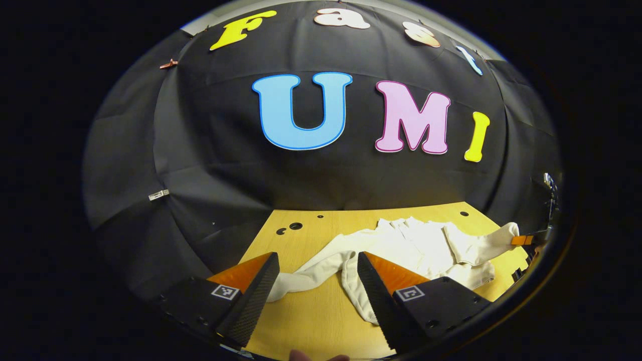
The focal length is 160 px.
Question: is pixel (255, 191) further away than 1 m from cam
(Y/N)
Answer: N.

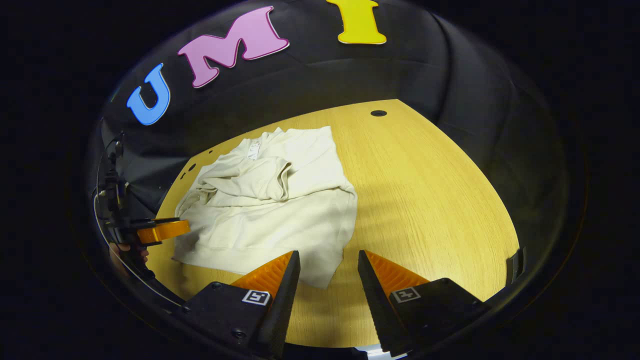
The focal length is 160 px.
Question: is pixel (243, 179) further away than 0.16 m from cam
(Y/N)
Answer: Y.

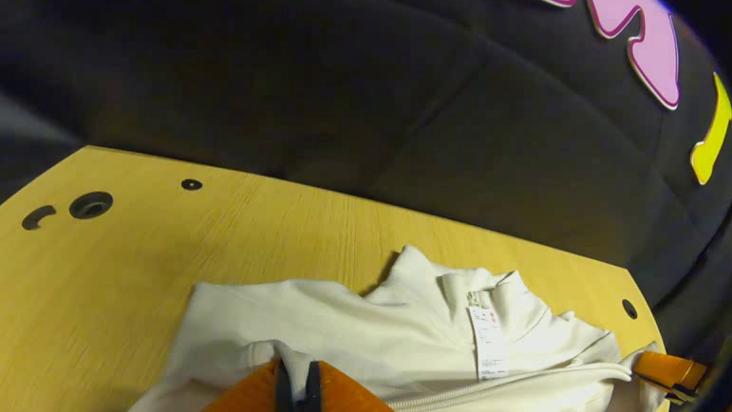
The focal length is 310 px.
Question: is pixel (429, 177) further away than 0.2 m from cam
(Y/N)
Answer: Y.

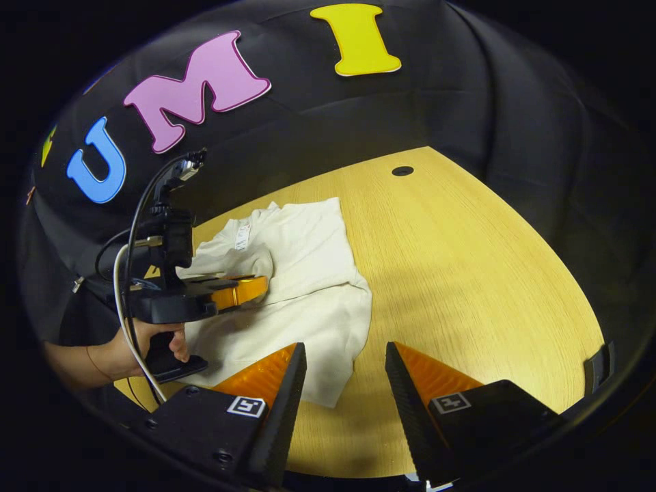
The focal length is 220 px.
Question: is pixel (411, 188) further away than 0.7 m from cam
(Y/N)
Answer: N.

